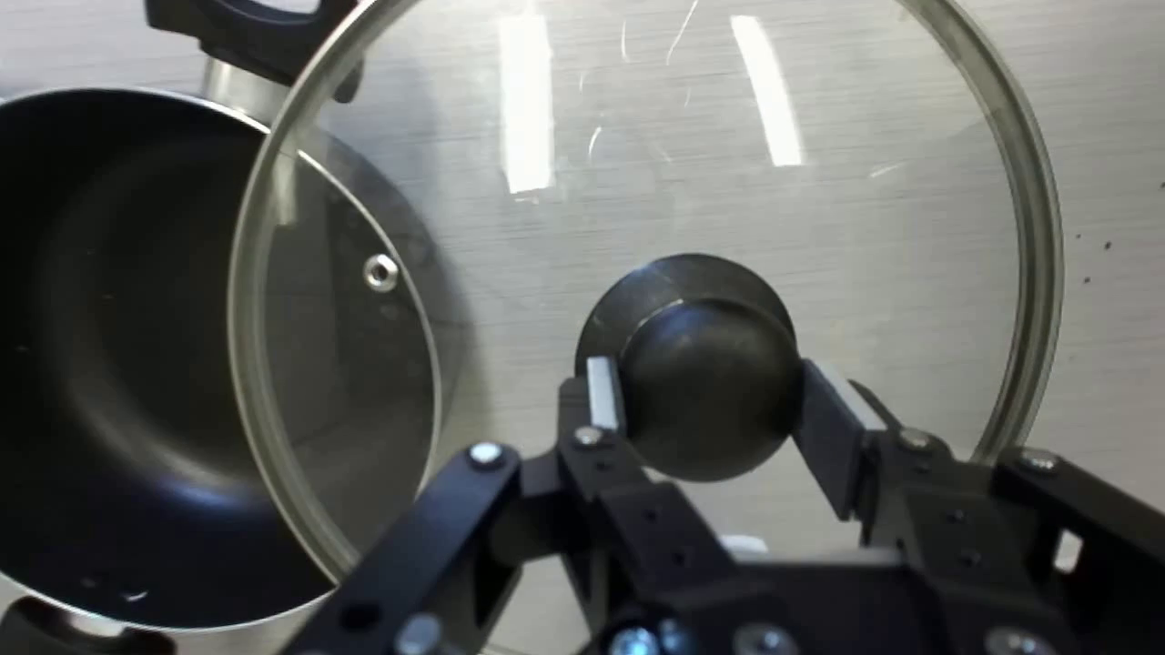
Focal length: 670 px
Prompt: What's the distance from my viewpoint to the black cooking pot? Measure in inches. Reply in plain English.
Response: The black cooking pot has a depth from the camera of 14.4 inches.

